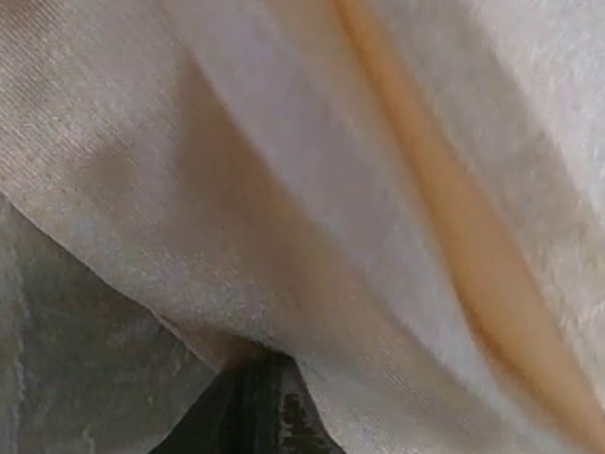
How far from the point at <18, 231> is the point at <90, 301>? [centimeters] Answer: 1.5 cm
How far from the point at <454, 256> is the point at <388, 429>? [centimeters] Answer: 3.4 cm
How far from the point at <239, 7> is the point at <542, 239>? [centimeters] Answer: 6.9 cm
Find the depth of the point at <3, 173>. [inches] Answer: 5.0 in
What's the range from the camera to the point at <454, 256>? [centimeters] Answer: 15.8 cm
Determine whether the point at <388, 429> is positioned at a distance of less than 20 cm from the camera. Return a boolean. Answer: true
